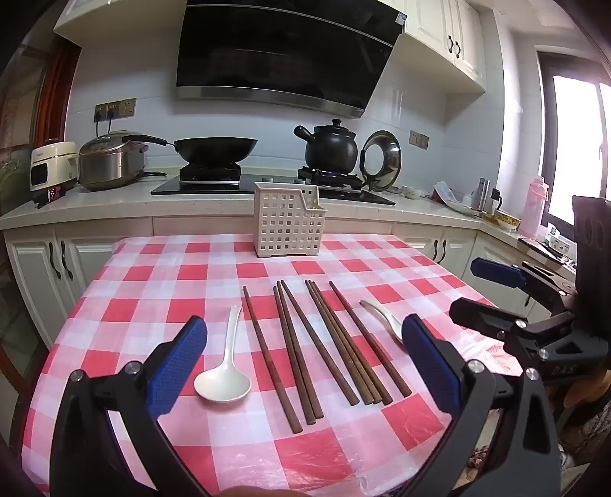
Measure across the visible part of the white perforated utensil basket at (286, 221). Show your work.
Actual size ≈ 15.1 cm
Edges: (253, 219), (324, 220)
Size in the image = sqrt((324 - 253)^2 + (220 - 219)^2) = 71 px
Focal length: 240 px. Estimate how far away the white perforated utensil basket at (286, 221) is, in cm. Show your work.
Depth = focal length * actual size / size in the image = 240 * 15.1 / 71 = 51.0 cm
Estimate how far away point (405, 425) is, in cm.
17.5
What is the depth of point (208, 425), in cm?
15.9
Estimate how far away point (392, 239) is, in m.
0.723
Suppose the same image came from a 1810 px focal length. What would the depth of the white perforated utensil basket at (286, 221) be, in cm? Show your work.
Depth = focal length * actual size / size in the image = 1810 * 15.1 / 71 = 384.9 cm
